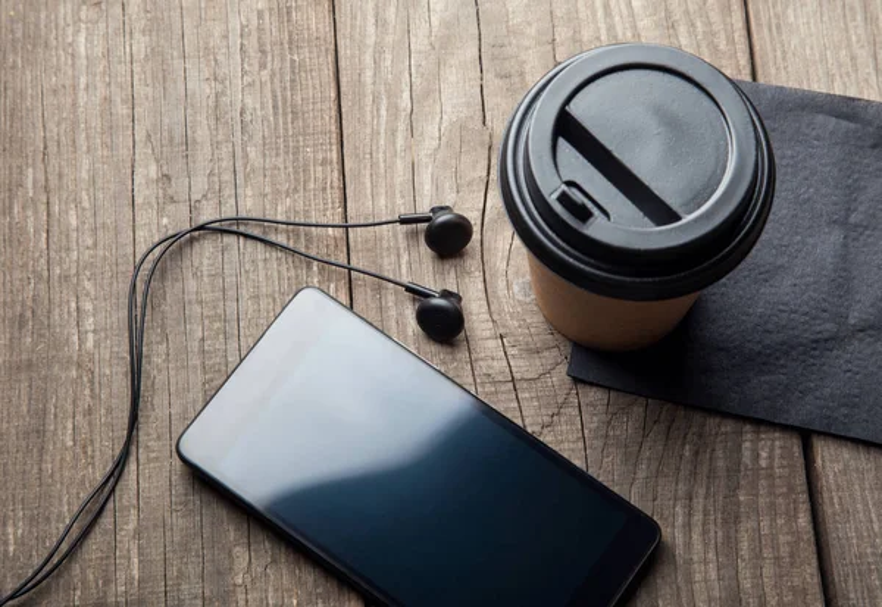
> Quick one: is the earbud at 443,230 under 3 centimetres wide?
yep
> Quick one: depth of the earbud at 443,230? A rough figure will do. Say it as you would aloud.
fifty-five centimetres
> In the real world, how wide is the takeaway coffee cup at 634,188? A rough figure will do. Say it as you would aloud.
ten centimetres
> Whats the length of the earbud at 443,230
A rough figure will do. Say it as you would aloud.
three centimetres
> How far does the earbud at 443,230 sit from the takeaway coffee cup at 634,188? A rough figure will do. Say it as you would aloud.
ten centimetres
